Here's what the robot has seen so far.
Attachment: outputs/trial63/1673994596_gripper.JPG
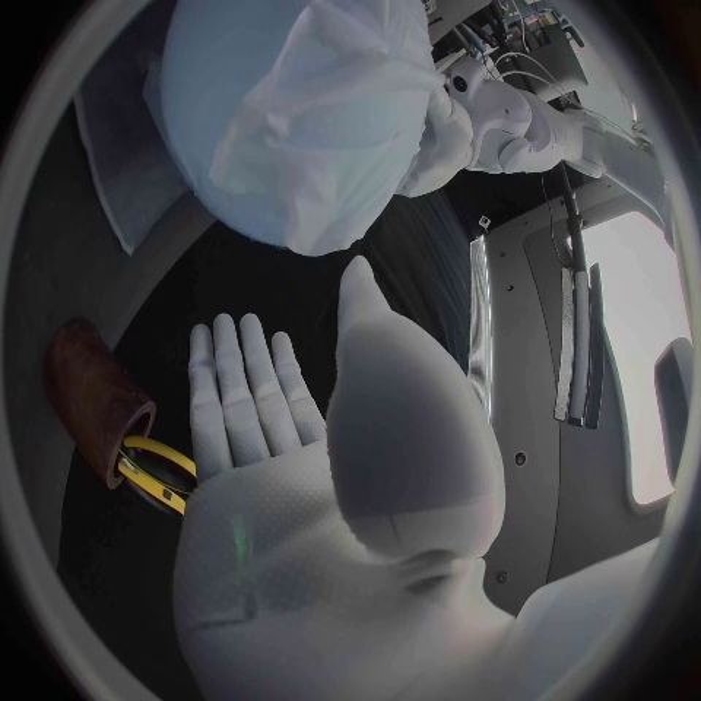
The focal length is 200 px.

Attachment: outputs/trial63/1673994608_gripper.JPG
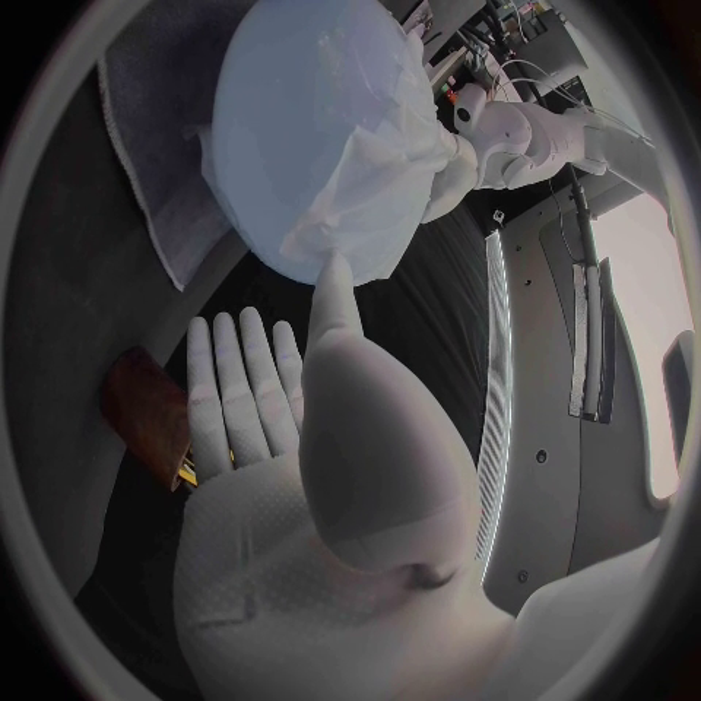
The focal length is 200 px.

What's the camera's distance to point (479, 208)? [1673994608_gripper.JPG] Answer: It's 202.3cm away.
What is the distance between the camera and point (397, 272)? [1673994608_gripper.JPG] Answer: Close to 104.8cm.
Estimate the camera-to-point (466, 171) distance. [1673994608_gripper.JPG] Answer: The depth is 17.3cm.
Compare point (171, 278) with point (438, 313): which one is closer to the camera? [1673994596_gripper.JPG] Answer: That's point (171, 278).
